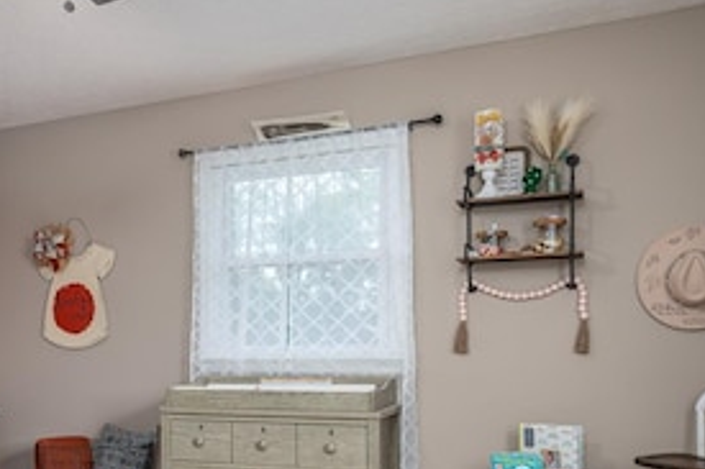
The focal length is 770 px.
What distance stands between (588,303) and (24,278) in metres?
2.93

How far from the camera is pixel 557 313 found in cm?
347

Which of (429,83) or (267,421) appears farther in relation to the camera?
(429,83)

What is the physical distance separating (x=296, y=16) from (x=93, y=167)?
158 centimetres

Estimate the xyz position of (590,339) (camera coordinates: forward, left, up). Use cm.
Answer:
(341, -94, -45)

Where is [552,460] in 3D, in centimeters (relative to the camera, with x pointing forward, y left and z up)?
(322, -77, -91)

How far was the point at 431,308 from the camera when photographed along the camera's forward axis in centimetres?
359

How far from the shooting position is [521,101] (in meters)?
3.61

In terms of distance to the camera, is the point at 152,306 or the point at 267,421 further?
the point at 152,306

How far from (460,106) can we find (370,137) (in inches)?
15.6

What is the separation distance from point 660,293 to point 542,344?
1.52ft

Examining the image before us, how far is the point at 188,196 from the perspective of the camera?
400cm

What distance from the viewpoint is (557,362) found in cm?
344

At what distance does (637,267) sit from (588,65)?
0.85 metres

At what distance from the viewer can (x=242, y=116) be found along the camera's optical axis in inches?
156

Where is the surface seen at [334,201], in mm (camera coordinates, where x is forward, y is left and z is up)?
(3772, 106, 143)

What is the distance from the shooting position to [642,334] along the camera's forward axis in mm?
3369

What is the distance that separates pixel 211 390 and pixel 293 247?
87 cm

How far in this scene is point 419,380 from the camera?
3.54 meters

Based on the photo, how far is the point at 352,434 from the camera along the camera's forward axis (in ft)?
10.1

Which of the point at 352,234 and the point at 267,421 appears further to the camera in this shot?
the point at 352,234
